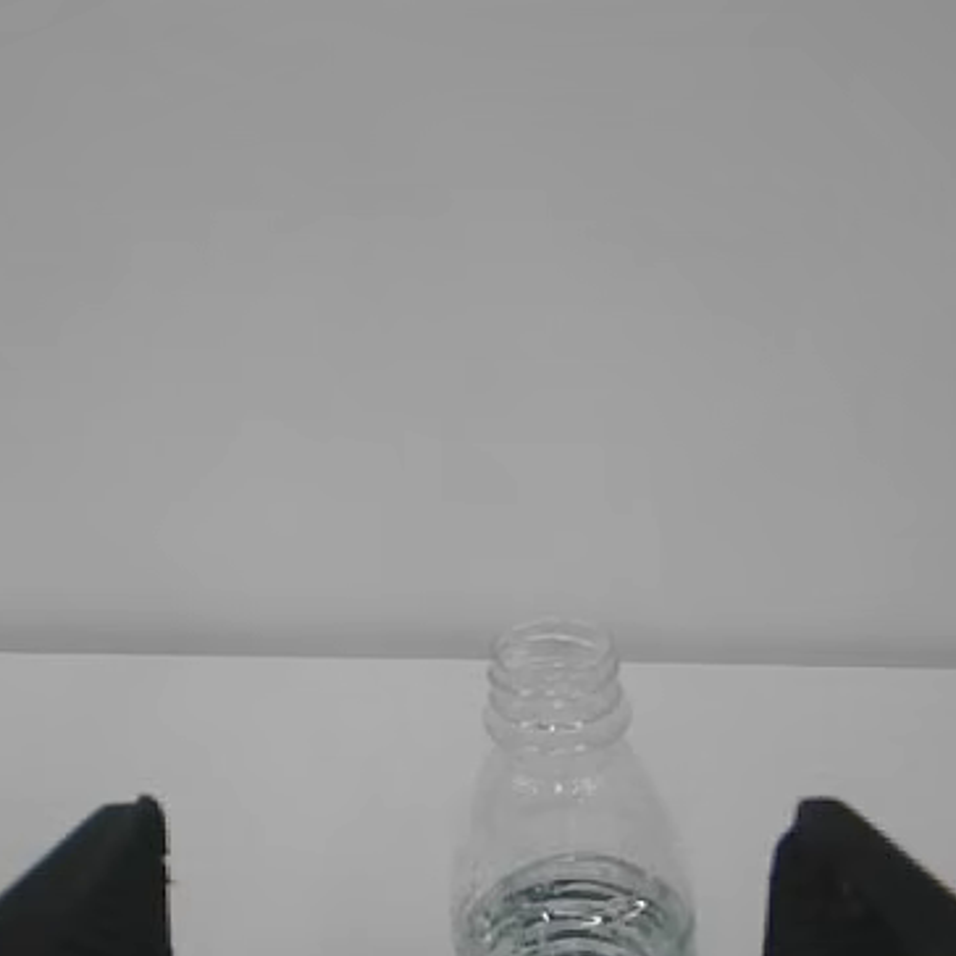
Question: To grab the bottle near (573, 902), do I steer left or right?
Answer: Should be right.

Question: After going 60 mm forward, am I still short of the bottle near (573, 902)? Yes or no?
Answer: Yes.

